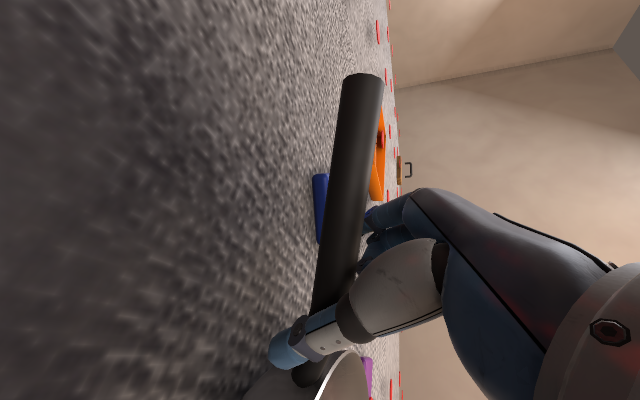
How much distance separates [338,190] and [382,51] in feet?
3.24

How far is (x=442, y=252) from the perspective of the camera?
0.239ft

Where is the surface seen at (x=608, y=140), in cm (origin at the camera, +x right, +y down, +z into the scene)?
(207.7, -42.8, 170.1)

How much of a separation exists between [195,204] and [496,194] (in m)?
2.15

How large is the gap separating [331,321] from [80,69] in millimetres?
116

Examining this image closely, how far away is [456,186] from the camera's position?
189.3cm

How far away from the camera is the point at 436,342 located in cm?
141.9

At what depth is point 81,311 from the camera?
0.07 metres

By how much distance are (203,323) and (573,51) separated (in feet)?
11.32

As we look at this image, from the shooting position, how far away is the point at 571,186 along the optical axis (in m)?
1.62

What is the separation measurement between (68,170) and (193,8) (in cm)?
8.8

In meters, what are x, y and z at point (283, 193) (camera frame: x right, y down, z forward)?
(-0.027, -0.005, 0.175)

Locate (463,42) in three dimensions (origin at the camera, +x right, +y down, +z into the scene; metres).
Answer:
(1.367, -1.500, 2.250)

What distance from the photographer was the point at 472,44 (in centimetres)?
225.1

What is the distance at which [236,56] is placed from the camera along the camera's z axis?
13.1 centimetres

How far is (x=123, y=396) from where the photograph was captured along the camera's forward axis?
7.6cm

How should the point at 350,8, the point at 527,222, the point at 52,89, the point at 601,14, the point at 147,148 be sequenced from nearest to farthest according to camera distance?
the point at 52,89, the point at 147,148, the point at 350,8, the point at 527,222, the point at 601,14

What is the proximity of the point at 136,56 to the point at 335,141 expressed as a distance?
0.274 ft

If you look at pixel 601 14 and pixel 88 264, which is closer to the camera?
pixel 88 264

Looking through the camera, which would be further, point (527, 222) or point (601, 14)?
point (601, 14)

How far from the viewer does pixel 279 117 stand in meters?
0.17

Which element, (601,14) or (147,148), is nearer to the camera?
(147,148)

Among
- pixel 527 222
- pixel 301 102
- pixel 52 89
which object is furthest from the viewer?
pixel 527 222
